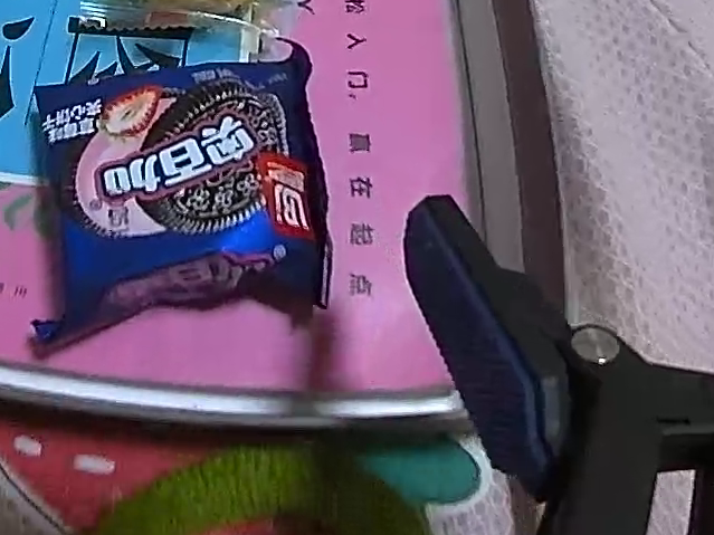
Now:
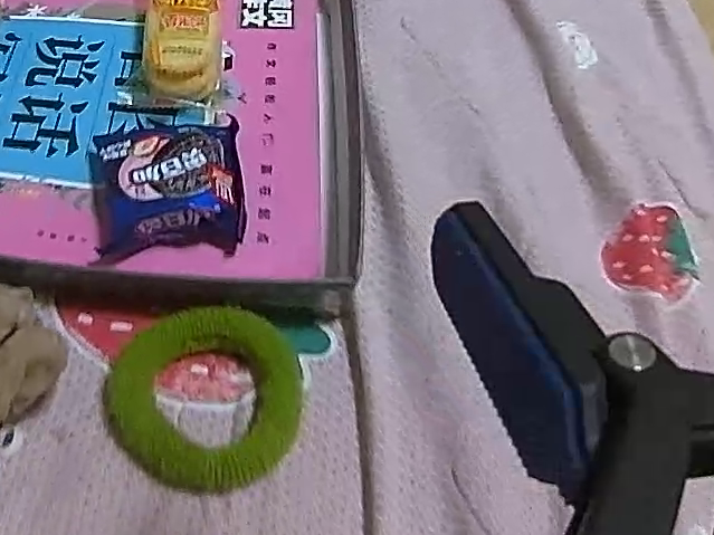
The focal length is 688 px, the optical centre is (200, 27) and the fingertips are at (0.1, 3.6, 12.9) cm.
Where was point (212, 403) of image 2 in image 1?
out of view
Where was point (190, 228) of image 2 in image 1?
[223, 286]
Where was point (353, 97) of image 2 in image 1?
out of view
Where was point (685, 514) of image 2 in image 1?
out of view
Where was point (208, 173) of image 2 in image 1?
[258, 174]
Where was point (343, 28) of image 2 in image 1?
out of view
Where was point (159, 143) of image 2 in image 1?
[156, 105]
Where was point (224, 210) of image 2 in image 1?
[291, 251]
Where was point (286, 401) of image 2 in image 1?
out of view
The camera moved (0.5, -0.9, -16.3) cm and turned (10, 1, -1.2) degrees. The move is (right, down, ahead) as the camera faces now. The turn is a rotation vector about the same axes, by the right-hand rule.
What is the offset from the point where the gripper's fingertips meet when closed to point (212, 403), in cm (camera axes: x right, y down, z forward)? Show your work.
In image 1: out of view, so can't triangulate
Estimated depth ≈ 24.8 cm
Right of the camera ≈ 0.5 cm
Down from the camera ≈ 15.2 cm
From the fingertips = (right, down, depth) - fingertips = (0.5, 15.2, 24.8) - (0.1, 3.6, 12.9) = (0.4, 11.6, 11.9) cm
Would the fingertips close on that exact spot? no
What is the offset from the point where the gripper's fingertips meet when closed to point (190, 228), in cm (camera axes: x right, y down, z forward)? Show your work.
In image 1: (223, 286)
Lens distortion: small
Without the rotation = (223, 286) rotated by (-10, -1, 1.2) degrees = (205, 435)
Disparity in y = 435 - 228 = 207 px
Pixels from centre = 435 - 27 = 408 px
Depth = (focal length * move down - pixels from centre * move ahead) / disparity = (688 * (-0.9) - 408 * (-16.3)) / 207 = (-619.2 - (-6650.4)) / 207 = 6031.2 / 207 = 29.1 cm
Right of the camera ≈ -0.4 cm
Down from the camera ≈ 8.8 cm
From the fingertips = (right, down, depth) - fingertips = (-0.4, 8.8, 29.1) - (0.1, 3.6, 12.9) = (-0.5, 5.2, 16.2) cm
Would the fingertips close on that exact spot? no
